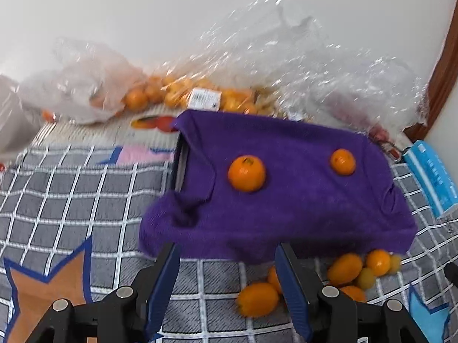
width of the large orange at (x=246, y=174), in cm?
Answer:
4.4 cm.
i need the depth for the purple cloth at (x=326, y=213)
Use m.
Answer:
0.273 m.
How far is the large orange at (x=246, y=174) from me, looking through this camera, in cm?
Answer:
25.4 cm.
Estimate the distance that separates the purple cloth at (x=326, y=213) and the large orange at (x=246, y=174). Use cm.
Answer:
11.8 cm.
